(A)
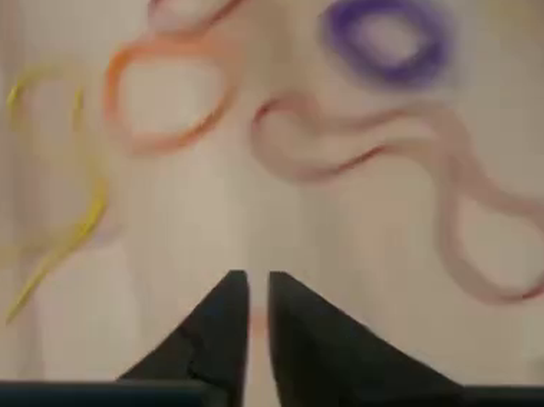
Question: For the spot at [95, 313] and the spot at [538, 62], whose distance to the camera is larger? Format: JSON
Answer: {"result": "spot at [538, 62]"}

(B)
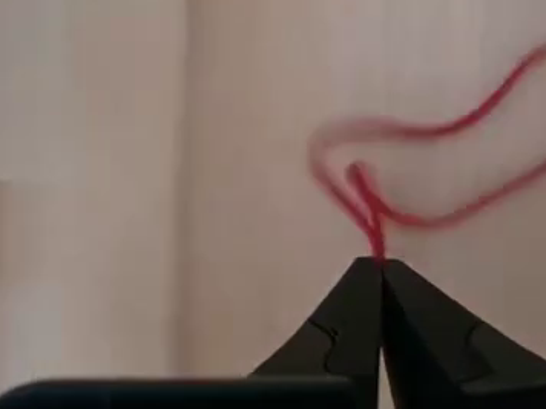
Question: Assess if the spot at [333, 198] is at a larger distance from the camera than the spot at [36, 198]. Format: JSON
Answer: {"result": false}

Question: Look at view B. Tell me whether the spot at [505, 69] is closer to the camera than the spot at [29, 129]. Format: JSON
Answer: {"result": true}

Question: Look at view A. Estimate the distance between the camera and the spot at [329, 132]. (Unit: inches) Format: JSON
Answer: {"result_in": 8.1}

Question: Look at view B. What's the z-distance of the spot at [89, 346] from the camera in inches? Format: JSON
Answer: {"result_in": 6.8}

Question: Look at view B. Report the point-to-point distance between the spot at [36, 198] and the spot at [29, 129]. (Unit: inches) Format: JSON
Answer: {"result_in": 0.9}

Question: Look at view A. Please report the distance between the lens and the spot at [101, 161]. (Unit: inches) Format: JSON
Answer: {"result_in": 8.0}

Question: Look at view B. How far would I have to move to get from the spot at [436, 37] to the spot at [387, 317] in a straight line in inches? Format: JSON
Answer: {"result_in": 3.3}

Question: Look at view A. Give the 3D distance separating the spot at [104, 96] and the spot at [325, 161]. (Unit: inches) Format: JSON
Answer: {"result_in": 4.2}

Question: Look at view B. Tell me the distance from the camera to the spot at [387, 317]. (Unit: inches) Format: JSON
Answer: {"result_in": 3.4}

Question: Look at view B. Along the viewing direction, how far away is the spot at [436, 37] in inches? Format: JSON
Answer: {"result_in": 5.2}

